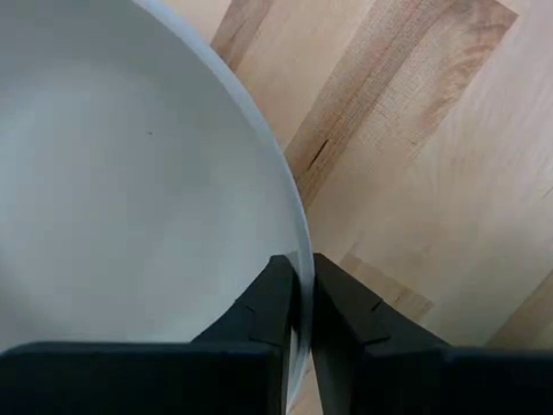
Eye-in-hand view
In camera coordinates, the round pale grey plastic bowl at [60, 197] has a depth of 15 cm.
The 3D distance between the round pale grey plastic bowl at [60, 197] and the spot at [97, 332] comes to 6 cm.
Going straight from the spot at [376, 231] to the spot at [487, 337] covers 7 cm.
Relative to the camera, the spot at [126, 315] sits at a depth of 16 cm.
